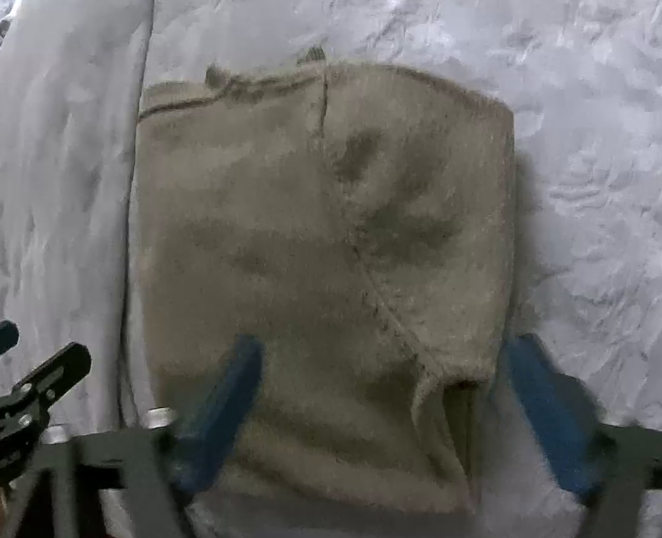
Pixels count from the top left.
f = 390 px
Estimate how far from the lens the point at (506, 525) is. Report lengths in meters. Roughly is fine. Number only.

0.16

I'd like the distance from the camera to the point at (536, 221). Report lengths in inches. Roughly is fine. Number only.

7

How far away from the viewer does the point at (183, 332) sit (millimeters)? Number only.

203

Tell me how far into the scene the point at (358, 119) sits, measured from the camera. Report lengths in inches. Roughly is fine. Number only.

7

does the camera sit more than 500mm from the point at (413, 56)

No

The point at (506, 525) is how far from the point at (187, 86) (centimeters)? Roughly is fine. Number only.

33

